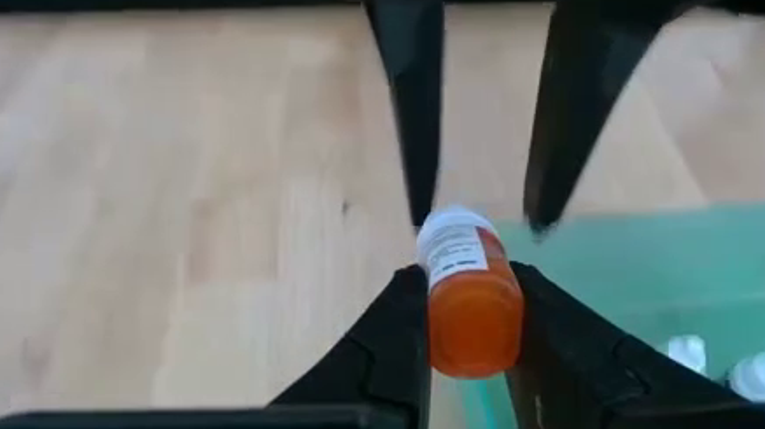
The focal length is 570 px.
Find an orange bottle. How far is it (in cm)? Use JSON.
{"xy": [475, 309], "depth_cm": 9.1}
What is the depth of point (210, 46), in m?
0.388
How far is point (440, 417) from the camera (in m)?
0.232
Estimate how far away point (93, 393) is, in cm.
23.2
